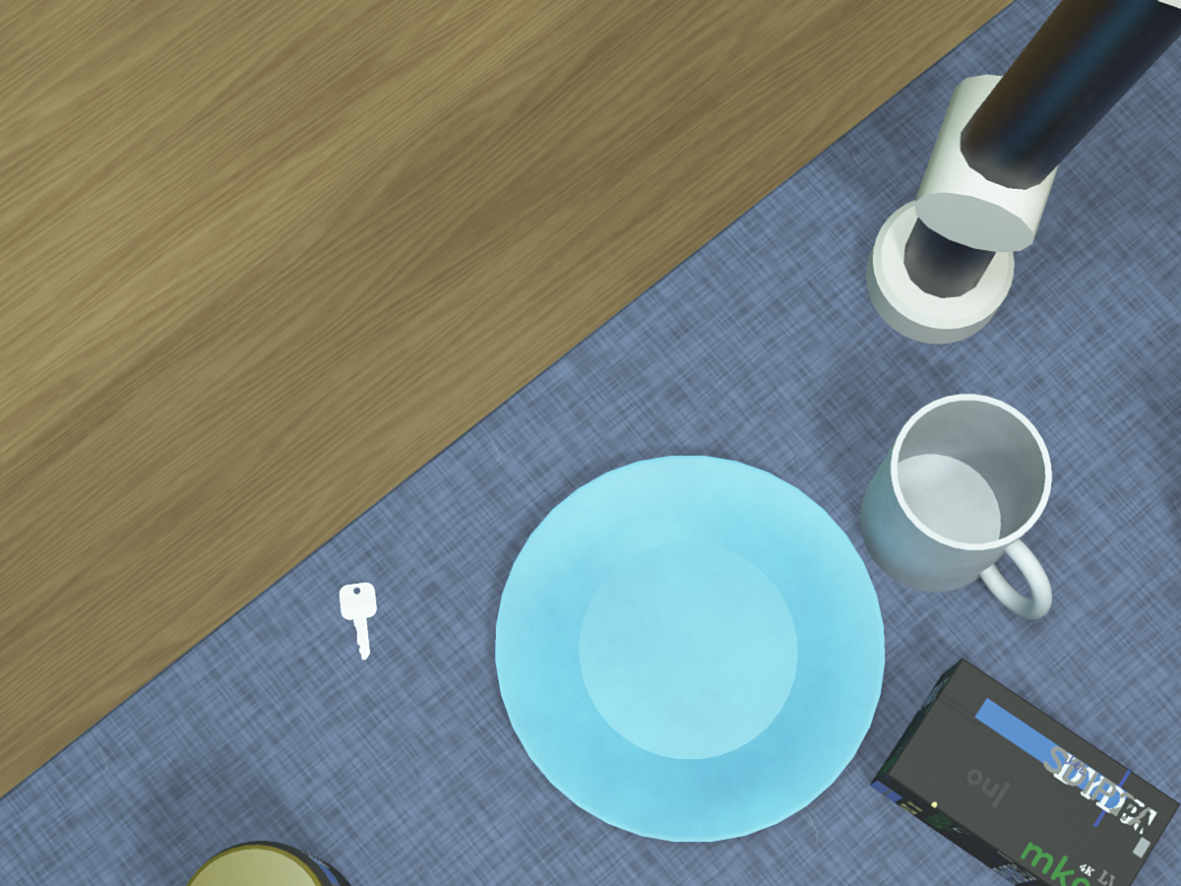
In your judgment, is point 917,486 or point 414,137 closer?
point 917,486

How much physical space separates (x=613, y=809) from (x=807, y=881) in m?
0.11

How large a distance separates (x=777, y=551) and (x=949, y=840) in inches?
6.86

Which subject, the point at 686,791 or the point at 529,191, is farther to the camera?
the point at 529,191

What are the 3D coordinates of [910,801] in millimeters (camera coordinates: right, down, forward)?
(162, 182, 1018)

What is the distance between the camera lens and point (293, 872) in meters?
0.92

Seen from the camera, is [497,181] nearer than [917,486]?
No

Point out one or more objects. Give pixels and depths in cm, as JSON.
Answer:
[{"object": "plate", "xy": [690, 649], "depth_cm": 106.7}, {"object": "key", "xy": [359, 611], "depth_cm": 107.2}]

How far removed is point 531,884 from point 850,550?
24.1cm

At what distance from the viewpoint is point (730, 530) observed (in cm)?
108.0

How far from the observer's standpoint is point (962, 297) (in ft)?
3.56

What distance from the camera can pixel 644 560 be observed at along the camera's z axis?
1079 millimetres

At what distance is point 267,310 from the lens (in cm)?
186.0

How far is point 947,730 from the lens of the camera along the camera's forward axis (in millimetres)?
1000

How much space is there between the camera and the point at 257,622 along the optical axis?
1074 mm

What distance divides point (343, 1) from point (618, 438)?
973 millimetres

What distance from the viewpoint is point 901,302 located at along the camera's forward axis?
108.5 cm

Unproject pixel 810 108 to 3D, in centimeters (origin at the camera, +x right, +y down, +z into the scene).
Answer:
(20.9, -31.8, 191.4)
